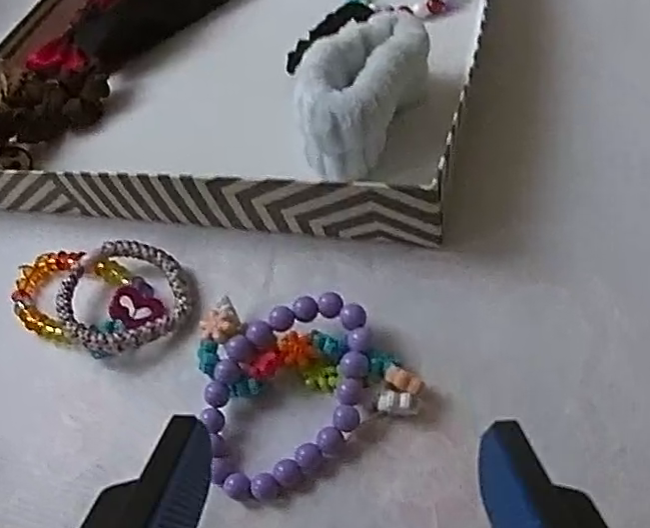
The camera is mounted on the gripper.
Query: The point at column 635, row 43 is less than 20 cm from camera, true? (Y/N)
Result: N
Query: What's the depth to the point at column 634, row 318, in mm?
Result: 204 mm
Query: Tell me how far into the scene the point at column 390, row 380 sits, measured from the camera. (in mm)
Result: 201 mm
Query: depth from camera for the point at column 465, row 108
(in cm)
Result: 25.6 cm
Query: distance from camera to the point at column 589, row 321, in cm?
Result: 20.8 cm
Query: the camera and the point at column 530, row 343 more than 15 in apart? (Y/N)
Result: N
